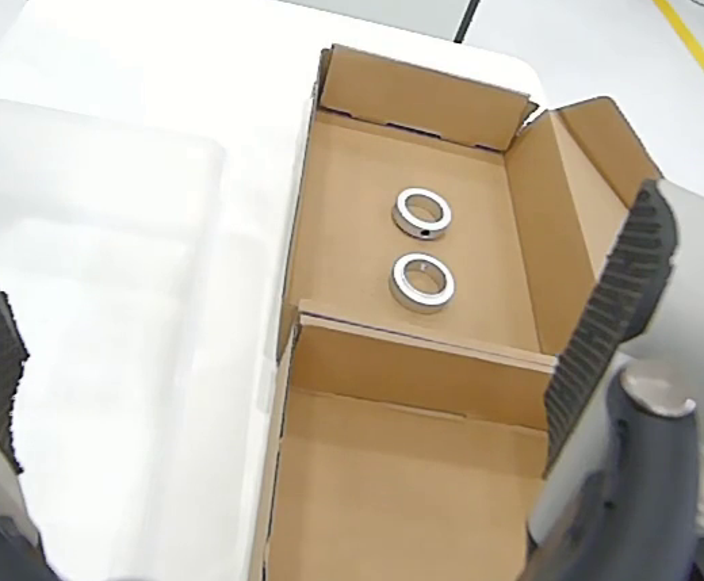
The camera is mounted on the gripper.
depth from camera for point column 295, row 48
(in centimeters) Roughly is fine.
It's 69 cm away.
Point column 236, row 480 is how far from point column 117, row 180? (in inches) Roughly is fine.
Estimated: 9 in.
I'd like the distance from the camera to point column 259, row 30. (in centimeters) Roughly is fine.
I'd estimate 70 cm.
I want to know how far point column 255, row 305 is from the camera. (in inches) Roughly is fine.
Somewhere near 19 in.
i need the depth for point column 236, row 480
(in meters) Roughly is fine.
Approximately 0.40 m.
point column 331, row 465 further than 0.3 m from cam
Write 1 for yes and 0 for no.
1
